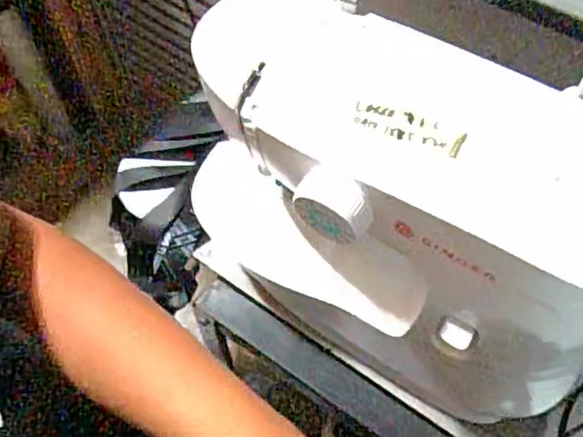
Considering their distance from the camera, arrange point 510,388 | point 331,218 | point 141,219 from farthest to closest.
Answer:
point 141,219 > point 510,388 > point 331,218

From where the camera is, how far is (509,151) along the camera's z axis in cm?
33.9

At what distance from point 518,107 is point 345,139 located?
105mm

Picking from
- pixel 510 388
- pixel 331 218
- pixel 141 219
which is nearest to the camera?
pixel 331 218

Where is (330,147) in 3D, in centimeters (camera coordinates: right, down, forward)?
(2.4, -4.3, 36.0)

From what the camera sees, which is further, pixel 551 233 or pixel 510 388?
pixel 510 388

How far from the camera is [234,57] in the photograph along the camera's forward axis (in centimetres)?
38.9

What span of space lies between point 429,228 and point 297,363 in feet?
1.005

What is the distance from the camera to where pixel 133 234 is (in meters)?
0.648

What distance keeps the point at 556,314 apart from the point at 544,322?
0.052ft

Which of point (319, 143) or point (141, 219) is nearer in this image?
point (319, 143)

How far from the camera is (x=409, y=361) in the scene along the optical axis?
1.629 ft

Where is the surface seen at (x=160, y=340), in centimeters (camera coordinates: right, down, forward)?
(-7.2, 6.6, 34.8)

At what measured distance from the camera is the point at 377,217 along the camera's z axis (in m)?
0.361

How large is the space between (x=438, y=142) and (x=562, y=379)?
0.623 feet

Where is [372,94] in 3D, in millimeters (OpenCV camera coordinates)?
(49, -75, 357)

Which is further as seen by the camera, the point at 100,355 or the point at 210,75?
the point at 210,75

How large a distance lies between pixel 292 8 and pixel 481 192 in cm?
18.4

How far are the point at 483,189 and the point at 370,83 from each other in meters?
0.093

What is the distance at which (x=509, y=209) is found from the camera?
1.066 ft

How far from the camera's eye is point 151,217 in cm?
63.7

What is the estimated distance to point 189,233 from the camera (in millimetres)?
611

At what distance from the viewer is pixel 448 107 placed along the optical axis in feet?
1.150
